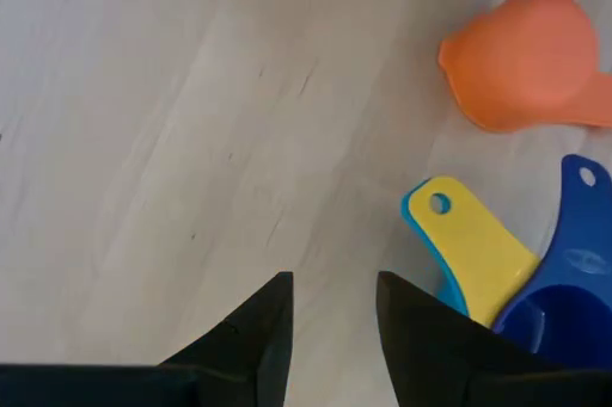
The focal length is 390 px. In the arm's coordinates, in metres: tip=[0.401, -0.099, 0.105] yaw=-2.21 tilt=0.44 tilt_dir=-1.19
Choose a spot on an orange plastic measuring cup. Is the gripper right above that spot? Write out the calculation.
Orange plastic measuring cup: at (518, 60)
Where the gripper would land: (271, 259)
Gap right in the picture ≈ 0.117 m
Gap up in the picture ≈ 0.101 m
Picture right, in the arm's axes = (cos(yaw), sin(yaw)) = (cos(-2.21), sin(-2.21)) = (-0.597, -0.803)
Picture up, in the arm's axes = (-sin(yaw), cos(yaw)) = (0.803, -0.597)
Move = gap right × picture right + gap up × picture up = 0.117 × (-0.597, -0.803) + 0.101 × (0.803, -0.597) = (0.011, -0.154) m
Goal = tip + move = (0.401, -0.099) + (0.011, -0.154) = (0.412, -0.253) m
Length of the move = √(0.011² + (-0.154)²) = 0.154 m
Lined up (within 0.02 m)? 0.154 ≥ 0.02, so no
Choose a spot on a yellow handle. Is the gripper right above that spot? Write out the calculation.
Yellow handle: at (491, 263)
Where the gripper would land: (271, 259)
Gap right in the picture ≈ 0.089 m
Gap up in the picture ≈ 0.000 m
Picture right, in the arm's axes = (cos(yaw), sin(yaw)) = (cos(-2.21), sin(-2.21)) = (-0.597, -0.803)
Picture up, in the arm's axes = (-sin(yaw), cos(yaw)) = (0.803, -0.597)
Move = gap right × picture right + gap up × picture up = 0.089 × (-0.597, -0.803) + 0.000 × (0.803, -0.597) = (-0.053, -0.071) m
Goal = tip + move = (0.401, -0.099) + (-0.053, -0.071) = (0.348, -0.170) m
Length of the move = √((-0.053)² + (-0.071)²) = 0.089 m
Lined up (within 0.02 m)? 0.089 ≥ 0.02, so no
